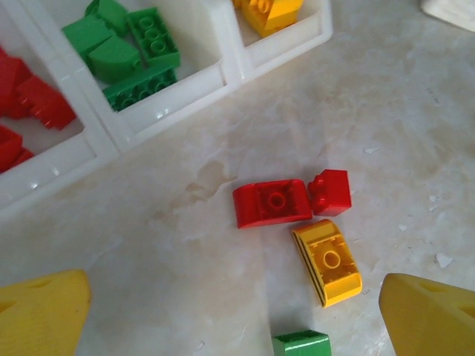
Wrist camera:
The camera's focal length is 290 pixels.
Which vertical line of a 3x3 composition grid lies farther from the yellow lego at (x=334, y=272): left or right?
left
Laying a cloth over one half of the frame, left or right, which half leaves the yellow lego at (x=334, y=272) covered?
right
